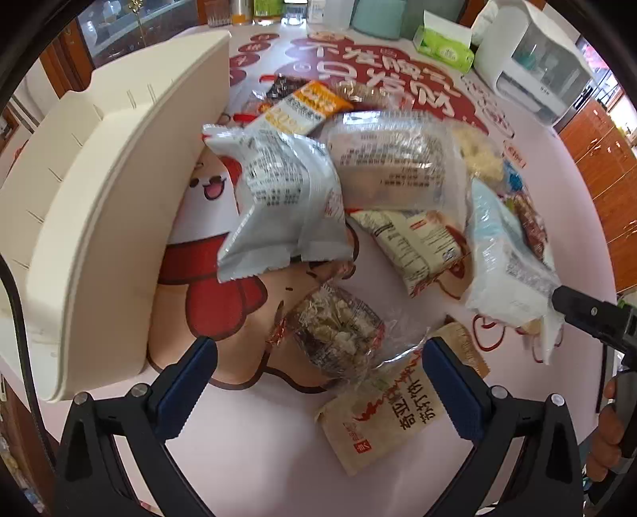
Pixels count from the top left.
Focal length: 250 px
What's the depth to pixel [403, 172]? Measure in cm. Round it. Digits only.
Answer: 14
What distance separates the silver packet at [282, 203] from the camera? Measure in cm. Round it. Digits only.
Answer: 12
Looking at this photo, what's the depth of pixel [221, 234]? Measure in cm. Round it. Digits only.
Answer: 17
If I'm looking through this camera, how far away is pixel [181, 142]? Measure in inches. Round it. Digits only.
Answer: 6
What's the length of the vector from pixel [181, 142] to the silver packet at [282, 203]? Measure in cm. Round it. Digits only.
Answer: 10
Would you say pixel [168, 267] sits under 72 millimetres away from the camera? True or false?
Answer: false
